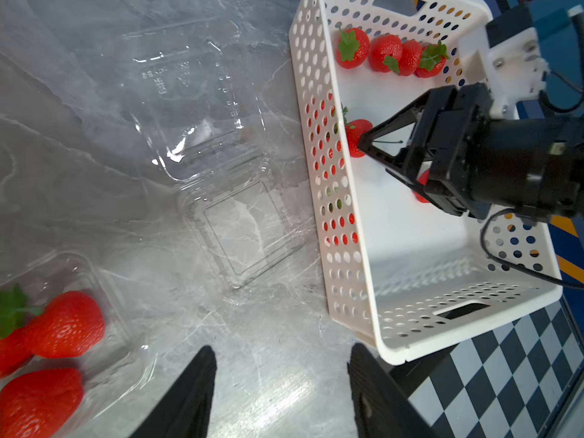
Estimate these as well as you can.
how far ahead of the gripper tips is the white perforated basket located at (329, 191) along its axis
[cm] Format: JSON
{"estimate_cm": 16.2}

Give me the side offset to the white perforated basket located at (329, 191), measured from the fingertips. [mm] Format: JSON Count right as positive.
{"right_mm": 41}

